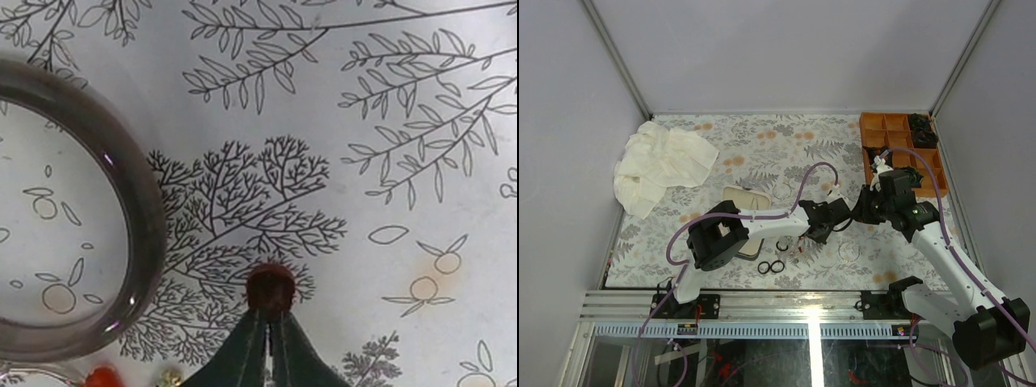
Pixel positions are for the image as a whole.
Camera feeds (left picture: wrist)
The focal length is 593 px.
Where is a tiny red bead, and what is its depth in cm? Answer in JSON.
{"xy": [271, 281], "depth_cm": 14.9}
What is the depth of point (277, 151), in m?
0.14
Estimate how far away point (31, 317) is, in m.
0.16
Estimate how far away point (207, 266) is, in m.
0.15
